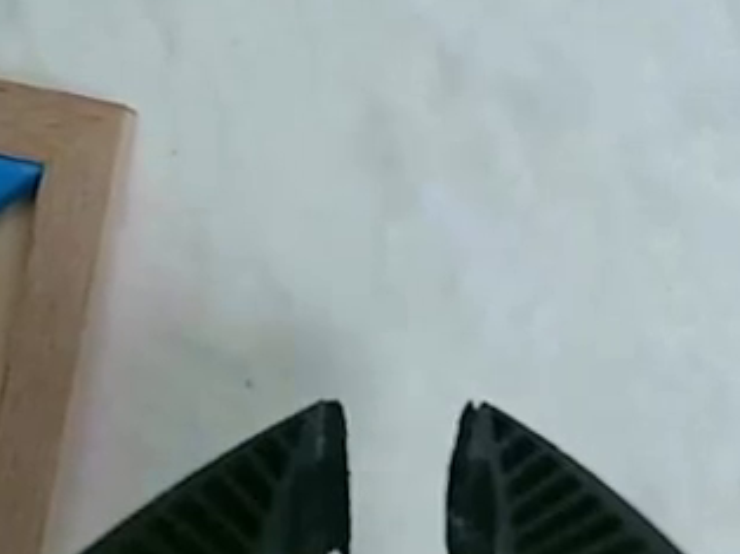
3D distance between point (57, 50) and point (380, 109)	46 mm
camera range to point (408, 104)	150 mm
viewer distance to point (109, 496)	150 mm
